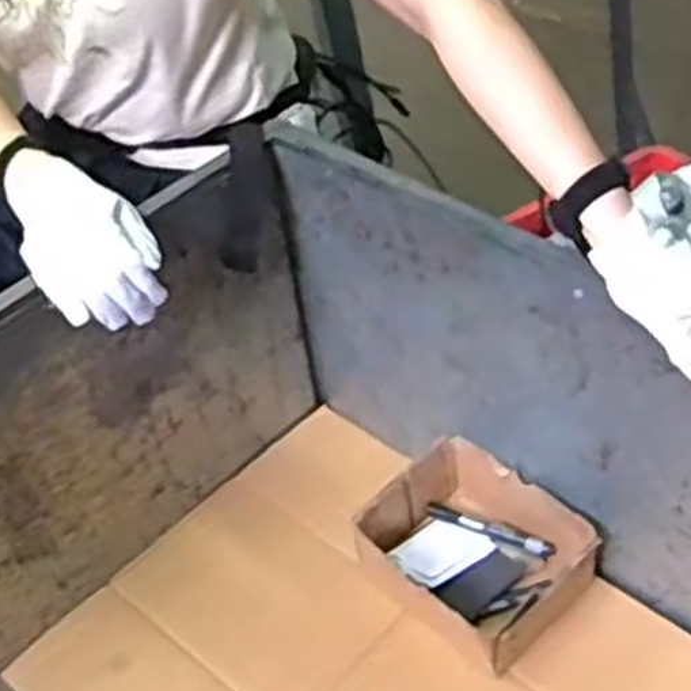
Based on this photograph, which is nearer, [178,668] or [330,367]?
[178,668]

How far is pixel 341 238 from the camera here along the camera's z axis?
1038 mm

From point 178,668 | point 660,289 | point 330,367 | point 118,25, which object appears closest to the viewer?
point 660,289

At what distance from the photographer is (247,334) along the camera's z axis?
1107 mm

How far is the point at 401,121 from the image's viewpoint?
4.436ft

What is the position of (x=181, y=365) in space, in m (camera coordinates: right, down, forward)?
(-0.161, 0.022, 1.060)

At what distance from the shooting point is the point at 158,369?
103.9 cm

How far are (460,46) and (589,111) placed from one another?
139.9 centimetres

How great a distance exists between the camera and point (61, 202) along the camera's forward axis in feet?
3.073

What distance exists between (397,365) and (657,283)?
34.7cm

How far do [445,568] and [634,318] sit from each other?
357 millimetres

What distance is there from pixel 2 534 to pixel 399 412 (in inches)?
16.35

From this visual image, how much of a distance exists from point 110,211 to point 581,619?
57.3 cm

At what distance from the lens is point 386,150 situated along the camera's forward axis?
4.407ft

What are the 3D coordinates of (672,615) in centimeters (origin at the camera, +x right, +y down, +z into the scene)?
(32.0, 26.3, 100.1)

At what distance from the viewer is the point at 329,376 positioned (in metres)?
1.211

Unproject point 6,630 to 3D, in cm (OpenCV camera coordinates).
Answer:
(-33.3, 28.1, 103.3)

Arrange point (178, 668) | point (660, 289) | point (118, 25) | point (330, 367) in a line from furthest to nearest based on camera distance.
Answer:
point (330, 367), point (178, 668), point (118, 25), point (660, 289)

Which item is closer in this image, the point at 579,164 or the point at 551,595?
the point at 579,164

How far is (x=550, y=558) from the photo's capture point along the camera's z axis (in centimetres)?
104.7

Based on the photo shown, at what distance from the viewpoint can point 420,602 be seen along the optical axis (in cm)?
103.6

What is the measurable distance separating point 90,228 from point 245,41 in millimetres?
236

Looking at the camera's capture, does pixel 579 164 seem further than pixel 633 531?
No
